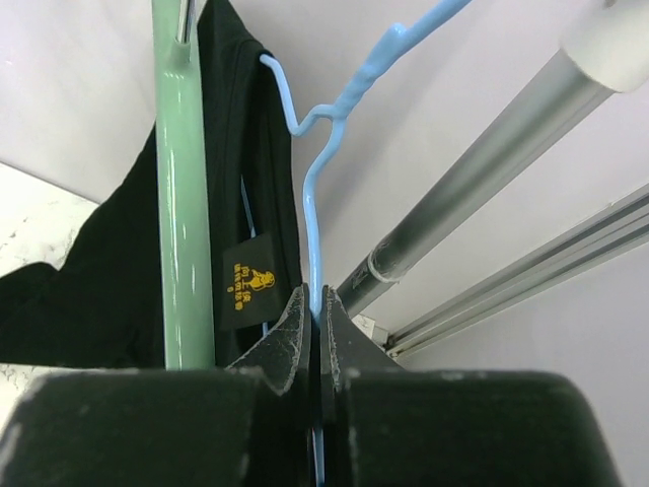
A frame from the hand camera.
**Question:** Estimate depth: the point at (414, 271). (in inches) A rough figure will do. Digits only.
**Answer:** 20

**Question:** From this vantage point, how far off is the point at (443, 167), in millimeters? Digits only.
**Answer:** 358

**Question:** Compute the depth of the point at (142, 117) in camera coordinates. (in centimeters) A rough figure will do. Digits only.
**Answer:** 42

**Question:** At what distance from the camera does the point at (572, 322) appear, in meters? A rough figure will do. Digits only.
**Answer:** 0.36

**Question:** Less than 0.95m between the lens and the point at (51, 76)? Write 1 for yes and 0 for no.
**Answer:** 1

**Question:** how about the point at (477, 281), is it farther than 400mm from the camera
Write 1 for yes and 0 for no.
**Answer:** 1

